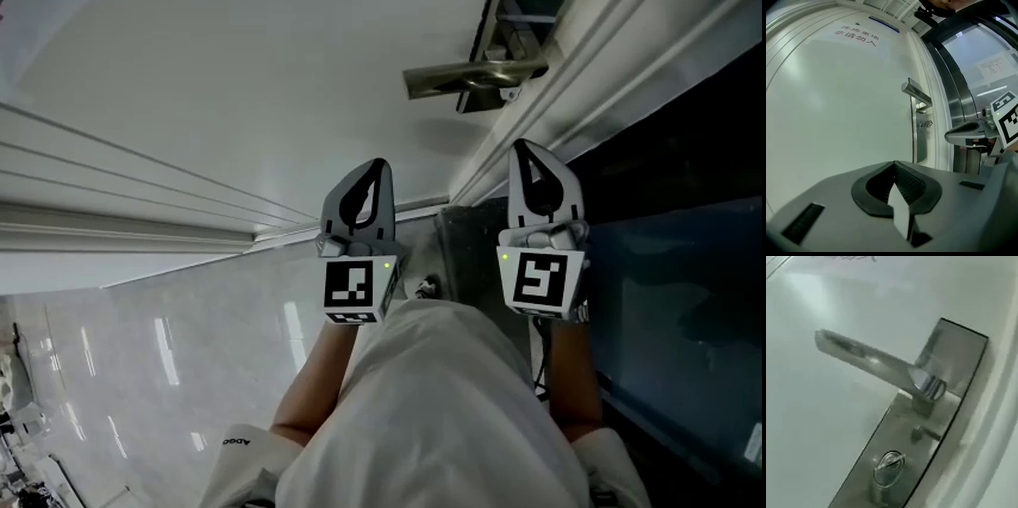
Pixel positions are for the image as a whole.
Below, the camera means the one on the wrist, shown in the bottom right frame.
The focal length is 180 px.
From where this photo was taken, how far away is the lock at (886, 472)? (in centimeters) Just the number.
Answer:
17
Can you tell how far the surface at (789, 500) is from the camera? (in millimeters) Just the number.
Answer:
161
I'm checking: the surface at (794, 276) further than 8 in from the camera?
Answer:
yes
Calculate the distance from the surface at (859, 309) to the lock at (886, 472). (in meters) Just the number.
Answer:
0.24
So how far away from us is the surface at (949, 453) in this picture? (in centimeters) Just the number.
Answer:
17
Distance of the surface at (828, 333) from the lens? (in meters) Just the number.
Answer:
0.17
